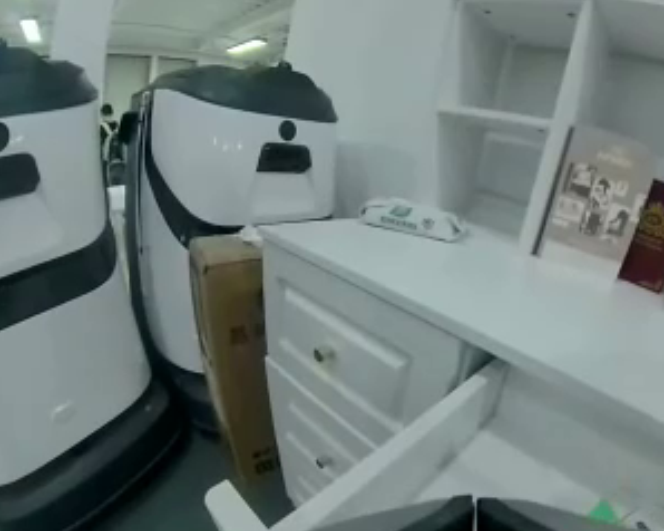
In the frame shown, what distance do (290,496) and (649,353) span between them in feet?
2.870

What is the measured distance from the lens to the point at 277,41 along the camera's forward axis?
4973 mm

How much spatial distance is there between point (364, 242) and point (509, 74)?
0.640m

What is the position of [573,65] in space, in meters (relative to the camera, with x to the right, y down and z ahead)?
(0.378, -0.378, 0.461)

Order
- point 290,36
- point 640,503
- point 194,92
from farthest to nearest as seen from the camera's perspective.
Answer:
point 290,36, point 194,92, point 640,503

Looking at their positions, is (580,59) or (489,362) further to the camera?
(580,59)

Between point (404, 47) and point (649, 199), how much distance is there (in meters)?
0.922

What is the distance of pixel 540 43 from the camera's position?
26.28 inches

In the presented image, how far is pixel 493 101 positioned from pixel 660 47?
0.424 metres

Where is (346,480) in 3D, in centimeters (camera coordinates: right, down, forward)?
(0.1, 13.4, 19.2)

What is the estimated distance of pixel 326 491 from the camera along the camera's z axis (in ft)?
0.610

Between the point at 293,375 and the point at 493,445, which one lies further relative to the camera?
the point at 293,375

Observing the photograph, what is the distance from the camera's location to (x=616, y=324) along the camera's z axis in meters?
0.307

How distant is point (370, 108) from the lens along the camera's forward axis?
1224mm

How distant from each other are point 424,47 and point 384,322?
100.7 cm

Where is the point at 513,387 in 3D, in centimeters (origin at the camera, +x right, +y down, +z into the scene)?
(19.3, 13.3, 31.6)

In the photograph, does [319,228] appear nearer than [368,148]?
Yes

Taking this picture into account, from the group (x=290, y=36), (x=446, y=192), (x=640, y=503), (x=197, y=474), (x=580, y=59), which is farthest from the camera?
(x=290, y=36)

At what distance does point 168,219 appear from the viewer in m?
0.952

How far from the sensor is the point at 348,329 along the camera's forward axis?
0.440m

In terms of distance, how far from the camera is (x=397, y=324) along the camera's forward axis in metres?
0.363

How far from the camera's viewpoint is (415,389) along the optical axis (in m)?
0.360

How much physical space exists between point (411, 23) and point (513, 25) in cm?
49.3
